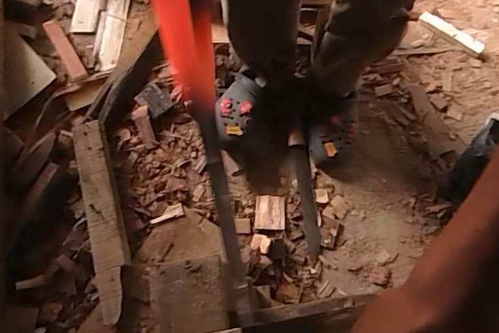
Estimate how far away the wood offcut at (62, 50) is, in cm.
103.8
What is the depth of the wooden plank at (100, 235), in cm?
82.9
